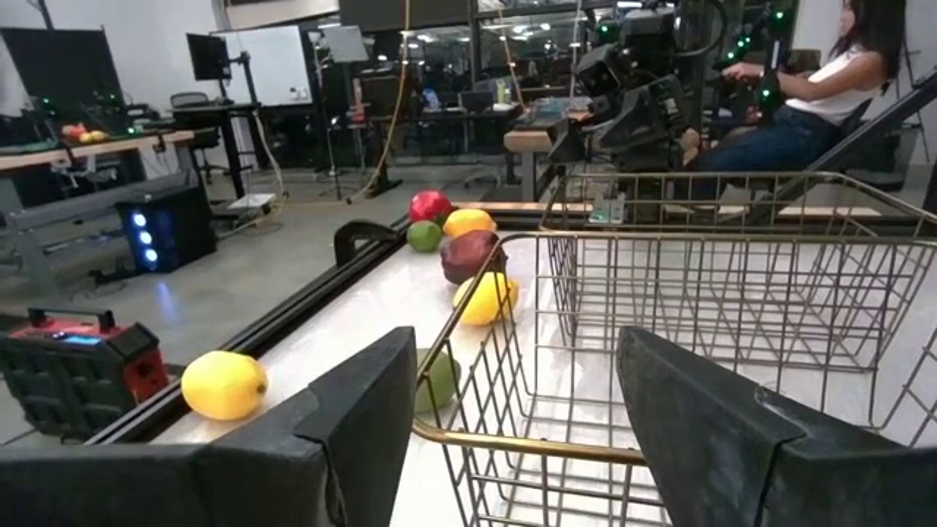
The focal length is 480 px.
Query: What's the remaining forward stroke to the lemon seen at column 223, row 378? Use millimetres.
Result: 203 mm
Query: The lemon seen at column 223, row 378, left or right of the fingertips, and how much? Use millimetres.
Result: 196 mm to the left
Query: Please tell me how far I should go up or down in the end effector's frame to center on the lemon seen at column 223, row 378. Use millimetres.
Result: 140 mm down
